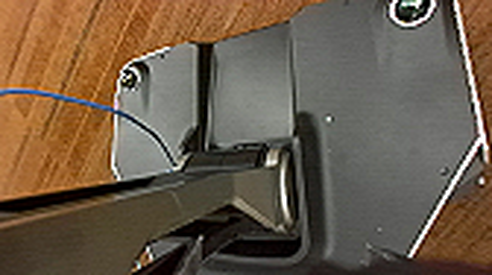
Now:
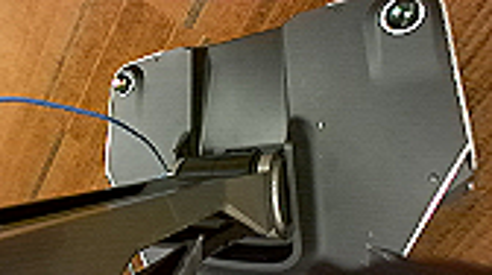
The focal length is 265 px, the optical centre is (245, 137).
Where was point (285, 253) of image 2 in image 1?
[294, 247]
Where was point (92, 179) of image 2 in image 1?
[99, 174]
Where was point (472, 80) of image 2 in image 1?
[483, 73]
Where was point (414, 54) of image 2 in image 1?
[424, 46]
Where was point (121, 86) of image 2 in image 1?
[127, 81]
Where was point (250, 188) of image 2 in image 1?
[258, 182]
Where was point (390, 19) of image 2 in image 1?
[399, 10]
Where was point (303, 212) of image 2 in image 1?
[311, 206]
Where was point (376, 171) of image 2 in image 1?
[385, 165]
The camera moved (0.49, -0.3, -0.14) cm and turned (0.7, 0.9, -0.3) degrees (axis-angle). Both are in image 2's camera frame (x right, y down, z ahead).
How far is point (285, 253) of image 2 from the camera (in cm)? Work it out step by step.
In image 1: (294, 247)
Lens distortion: small
With the camera's turn undone = (294, 247) rotated by (-0.7, -0.9, 0.3) degrees = (289, 251)
Parallax in x = 289 - 285 = 4 px, too small to triangulate
Estimated depth ≈ 38.0 cm
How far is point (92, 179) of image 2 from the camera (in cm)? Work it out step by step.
In image 1: (99, 174)
Lens distortion: small
With the camera's turn undone = (99, 174) rotated by (-0.7, -0.9, 0.3) degrees = (93, 177)
Parallax in y = 177 - 179 = -2 px, too small to triangulate
Estimated depth ≈ 101.9 cm
